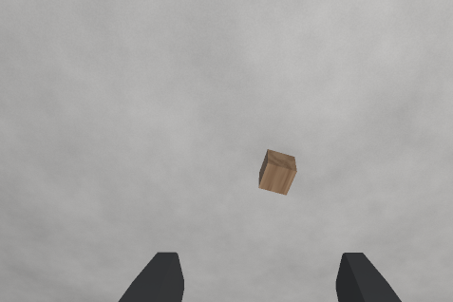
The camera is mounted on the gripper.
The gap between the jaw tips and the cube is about 10.4 cm.
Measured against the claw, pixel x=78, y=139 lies left.
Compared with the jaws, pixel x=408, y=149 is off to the right.
